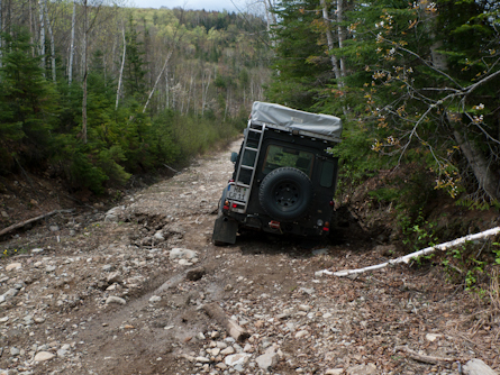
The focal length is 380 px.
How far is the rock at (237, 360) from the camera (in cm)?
411.1
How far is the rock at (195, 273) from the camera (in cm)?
637.5
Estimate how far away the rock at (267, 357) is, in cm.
400.8
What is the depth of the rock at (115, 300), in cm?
556.2
